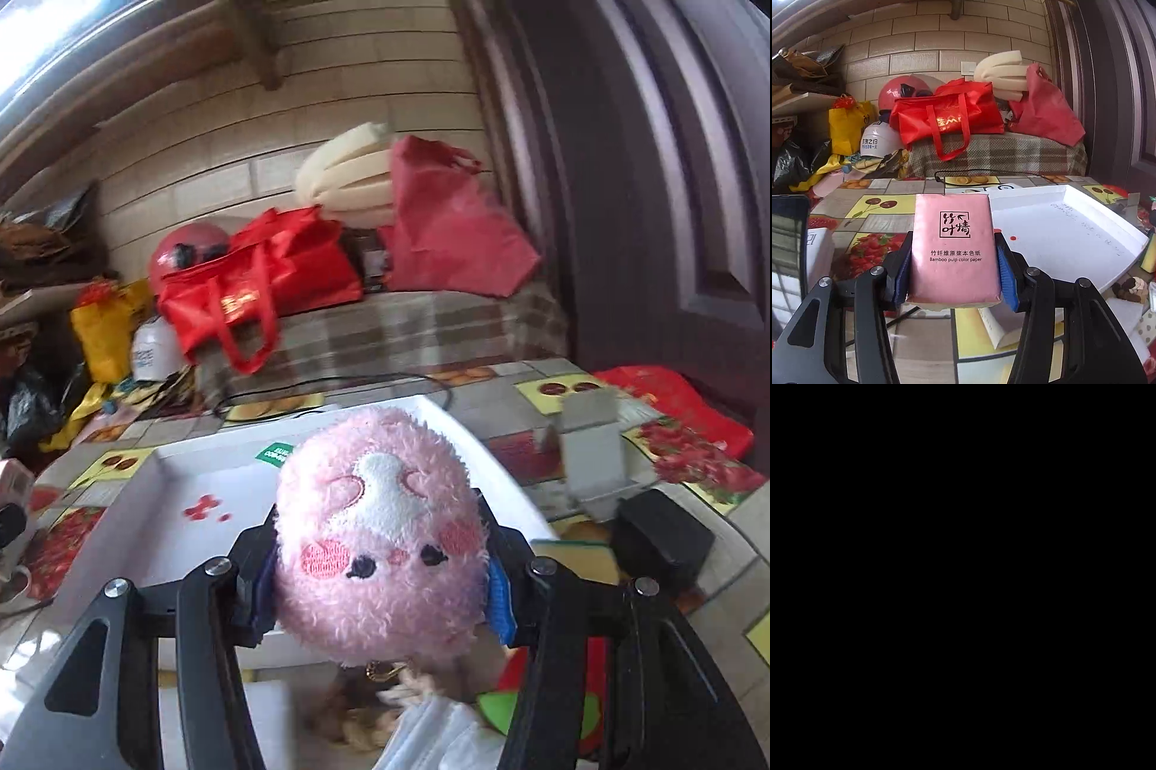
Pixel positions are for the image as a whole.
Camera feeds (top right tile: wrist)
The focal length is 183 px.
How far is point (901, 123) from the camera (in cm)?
58.8
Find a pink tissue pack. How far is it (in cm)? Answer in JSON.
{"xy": [953, 248], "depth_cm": 9.4}
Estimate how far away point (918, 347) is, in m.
0.116
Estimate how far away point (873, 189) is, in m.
0.453
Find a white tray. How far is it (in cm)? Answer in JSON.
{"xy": [1069, 236], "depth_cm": 25.6}
